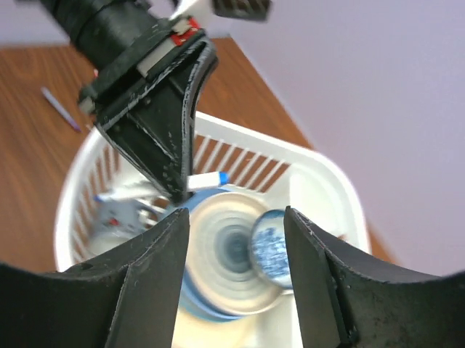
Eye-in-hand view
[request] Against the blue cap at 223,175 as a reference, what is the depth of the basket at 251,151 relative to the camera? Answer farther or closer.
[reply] farther
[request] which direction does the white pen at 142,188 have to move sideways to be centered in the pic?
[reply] right
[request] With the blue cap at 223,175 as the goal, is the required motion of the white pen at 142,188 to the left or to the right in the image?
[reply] right
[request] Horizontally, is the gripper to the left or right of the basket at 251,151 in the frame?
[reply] left
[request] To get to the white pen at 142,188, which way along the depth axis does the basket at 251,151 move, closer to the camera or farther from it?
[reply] closer
